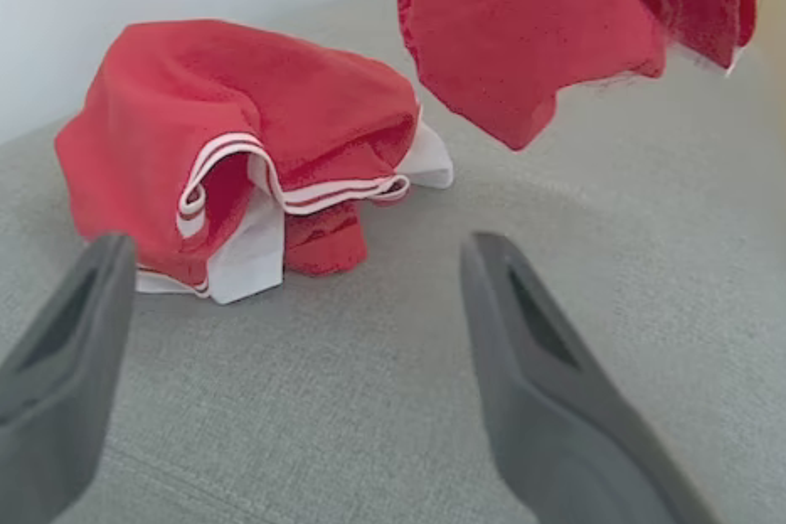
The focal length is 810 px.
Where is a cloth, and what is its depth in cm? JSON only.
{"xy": [241, 130], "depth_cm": 35.0}
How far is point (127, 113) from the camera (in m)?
0.38
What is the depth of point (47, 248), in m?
0.43
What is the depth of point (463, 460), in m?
0.34
